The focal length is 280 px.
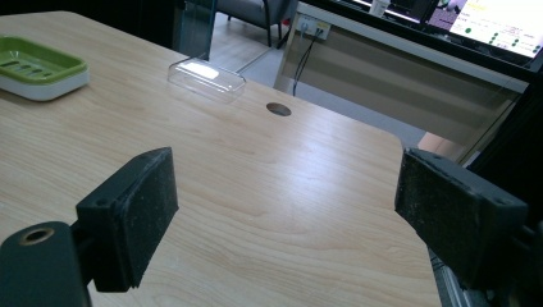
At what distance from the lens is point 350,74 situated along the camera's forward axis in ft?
4.873

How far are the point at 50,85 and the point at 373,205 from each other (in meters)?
0.434

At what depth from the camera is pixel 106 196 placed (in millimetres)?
66

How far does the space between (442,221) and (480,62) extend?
5.456 ft

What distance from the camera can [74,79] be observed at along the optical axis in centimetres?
37.6

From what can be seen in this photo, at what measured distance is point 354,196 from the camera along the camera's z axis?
0.365 meters

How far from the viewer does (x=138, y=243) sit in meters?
0.072

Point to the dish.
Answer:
(39, 63)

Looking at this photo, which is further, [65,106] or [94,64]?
[94,64]

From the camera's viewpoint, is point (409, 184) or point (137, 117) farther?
point (137, 117)

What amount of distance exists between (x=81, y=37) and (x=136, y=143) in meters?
0.377

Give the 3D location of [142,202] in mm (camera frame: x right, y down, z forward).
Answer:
(-34, 13, 74)

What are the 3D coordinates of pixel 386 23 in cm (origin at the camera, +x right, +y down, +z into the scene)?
(56.6, -63.8, 136.2)

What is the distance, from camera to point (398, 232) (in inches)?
13.09

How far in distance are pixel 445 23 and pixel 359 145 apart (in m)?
1.537

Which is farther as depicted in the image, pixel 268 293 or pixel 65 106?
pixel 65 106

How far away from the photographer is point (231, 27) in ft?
10.933

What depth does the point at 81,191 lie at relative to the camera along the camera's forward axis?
0.263 metres
